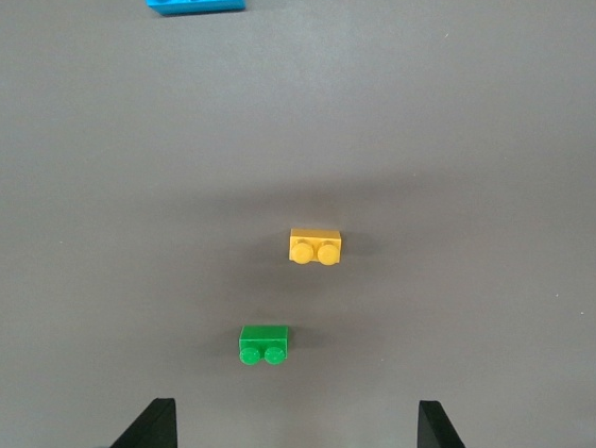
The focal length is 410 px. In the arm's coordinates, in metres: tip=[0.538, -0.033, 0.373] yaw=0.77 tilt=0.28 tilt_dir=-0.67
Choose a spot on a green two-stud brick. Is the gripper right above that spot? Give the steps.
Green two-stud brick: pixel (265, 345)
Spot straight below the gripper: (304, 194)
Offset right in the image ≈ -0.059 m
Offset up in the image ≈ -0.191 m
Image right, in the arm's axes = (cos(yaw), sin(yaw)) = (cos(0.77), sin(0.77)) = (0.718, 0.696)
Image up, in the arm's axes = (-sin(yaw), cos(yaw)) = (-0.696, 0.718)
Move = offset right × image right + offset up × image up = -0.059 × (0.718, 0.696) + (-0.191) × (-0.696, 0.718) = (0.091, -0.178) m
Target = tip + move = (0.538, -0.033) + (0.091, -0.178) = (0.629, -0.211) m
Length of the move = √(0.091² + (-0.178)²) = 0.200 m
Lined up (within 0.02 m)? 0.200 ≥ 0.02, so no
